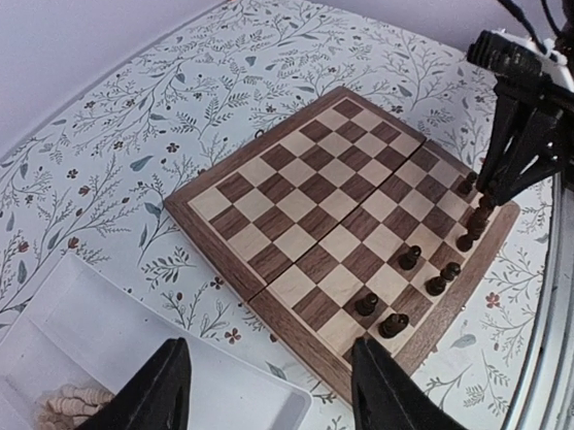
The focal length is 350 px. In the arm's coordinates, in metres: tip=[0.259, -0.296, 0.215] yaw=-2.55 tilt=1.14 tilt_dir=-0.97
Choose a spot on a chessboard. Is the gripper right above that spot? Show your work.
Chessboard: pixel (308, 219)
Going straight down, the gripper lands at: (274, 399)
Error right in the image ≈ 0.034 m
Error up in the image ≈ 0.165 m
Image right, in the arm's axes = (cos(yaw), sin(yaw)) = (cos(-2.55), sin(-2.55)) = (-0.830, -0.558)
Image up, in the arm's axes = (-sin(yaw), cos(yaw)) = (0.558, -0.830)
Move = error right × image right + error up × image up = 0.034 × (-0.830, -0.558) + 0.165 × (0.558, -0.830) = (0.064, -0.156) m
Goal = tip + move = (0.259, -0.296) + (0.064, -0.156) = (0.323, -0.452) m
Length of the move = √(0.064² + (-0.156)²) = 0.169 m
Lined up (within 0.02 m)? 0.169 ≥ 0.02, so no
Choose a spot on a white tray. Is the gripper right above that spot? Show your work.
White tray: pixel (83, 332)
Going straight down, the gripper lands at: (274, 399)
Error right in the image ≈ -0.183 m
Error up in the image ≈ 0.047 m
Image right, in the arm's axes = (cos(yaw), sin(yaw)) = (cos(-2.55), sin(-2.55)) = (-0.830, -0.558)
Image up, in the arm's axes = (-sin(yaw), cos(yaw)) = (0.558, -0.830)
Move = error right × image right + error up × image up = -0.183 × (-0.830, -0.558) + 0.047 × (0.558, -0.830) = (0.178, 0.063) m
Goal = tip + move = (0.259, -0.296) + (0.178, 0.063) = (0.437, -0.233) m
Length of the move = √(0.178² + 0.063²) = 0.189 m
Lined up (within 0.02 m)? 0.189 ≥ 0.02, so no
